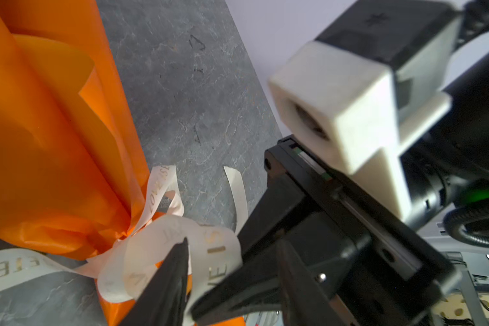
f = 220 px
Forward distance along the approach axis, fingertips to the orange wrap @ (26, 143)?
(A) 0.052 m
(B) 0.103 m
A
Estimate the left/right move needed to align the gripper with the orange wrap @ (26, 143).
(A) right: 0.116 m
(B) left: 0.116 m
B
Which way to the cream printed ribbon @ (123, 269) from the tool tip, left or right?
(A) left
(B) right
A
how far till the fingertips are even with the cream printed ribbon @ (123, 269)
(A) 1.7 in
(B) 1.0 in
B
